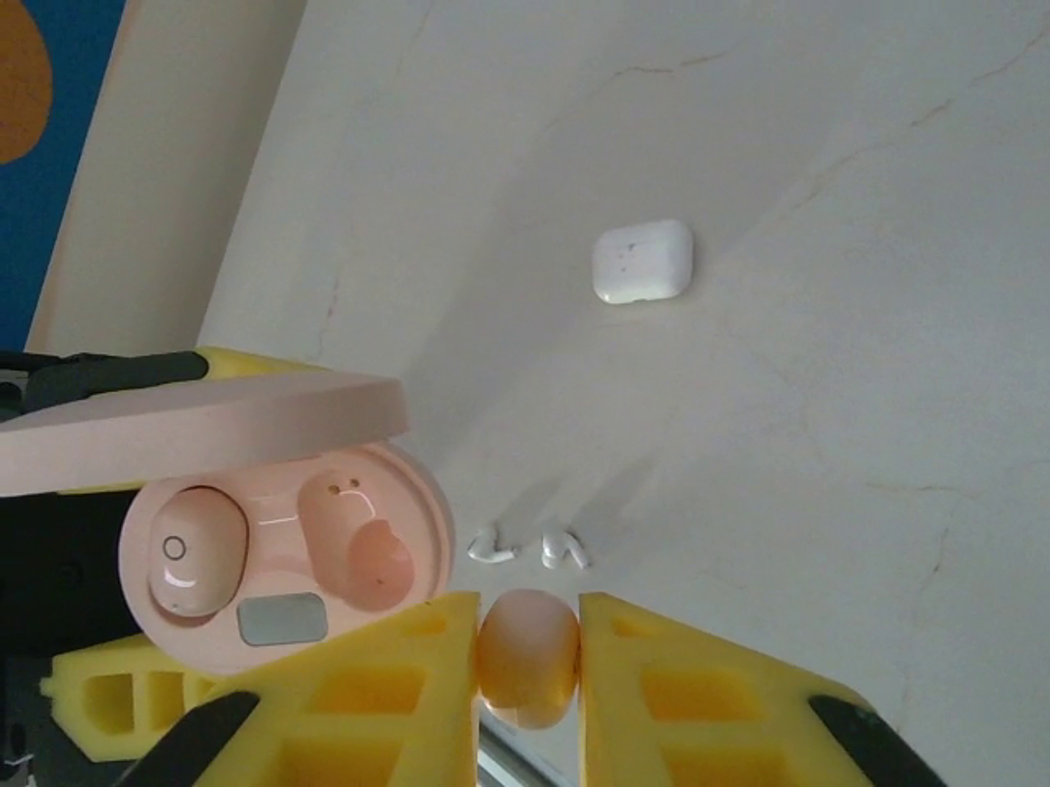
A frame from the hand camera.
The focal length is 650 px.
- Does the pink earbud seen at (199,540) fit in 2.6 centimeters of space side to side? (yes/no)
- yes
